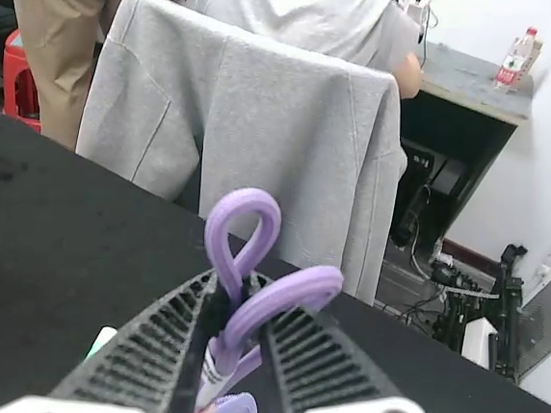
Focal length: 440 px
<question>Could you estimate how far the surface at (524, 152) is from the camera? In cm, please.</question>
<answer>173.3 cm</answer>
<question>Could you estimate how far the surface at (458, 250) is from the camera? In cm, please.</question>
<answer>202.9 cm</answer>
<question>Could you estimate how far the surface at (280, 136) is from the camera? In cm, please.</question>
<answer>62.9 cm</answer>
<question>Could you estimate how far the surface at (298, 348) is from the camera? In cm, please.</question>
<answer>10.0 cm</answer>
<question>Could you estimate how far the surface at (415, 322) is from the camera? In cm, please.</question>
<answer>170.0 cm</answer>
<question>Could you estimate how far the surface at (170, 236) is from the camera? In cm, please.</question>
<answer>60.4 cm</answer>
